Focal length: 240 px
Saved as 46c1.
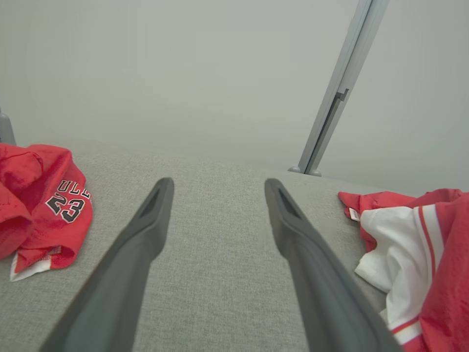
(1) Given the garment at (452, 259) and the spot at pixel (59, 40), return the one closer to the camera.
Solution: garment at (452, 259)
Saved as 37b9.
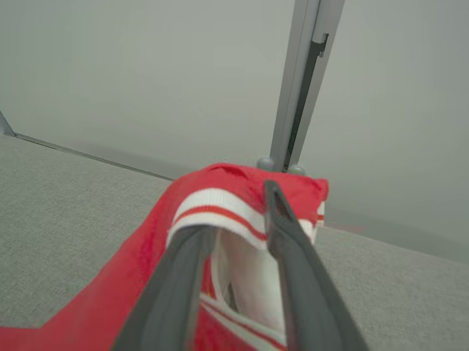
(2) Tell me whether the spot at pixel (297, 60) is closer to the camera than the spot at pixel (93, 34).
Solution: yes
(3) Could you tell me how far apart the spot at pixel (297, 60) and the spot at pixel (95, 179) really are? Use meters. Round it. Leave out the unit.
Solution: 0.35
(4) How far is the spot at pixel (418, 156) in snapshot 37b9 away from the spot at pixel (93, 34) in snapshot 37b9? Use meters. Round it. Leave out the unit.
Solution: 0.67
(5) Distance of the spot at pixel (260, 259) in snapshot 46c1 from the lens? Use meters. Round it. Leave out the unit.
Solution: 0.26
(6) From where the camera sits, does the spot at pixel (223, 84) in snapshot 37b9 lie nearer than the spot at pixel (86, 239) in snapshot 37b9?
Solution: no
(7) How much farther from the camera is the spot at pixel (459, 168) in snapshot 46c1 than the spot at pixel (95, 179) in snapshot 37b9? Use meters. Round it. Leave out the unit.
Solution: 0.46
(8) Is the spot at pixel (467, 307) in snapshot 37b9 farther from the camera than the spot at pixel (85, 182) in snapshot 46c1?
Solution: no
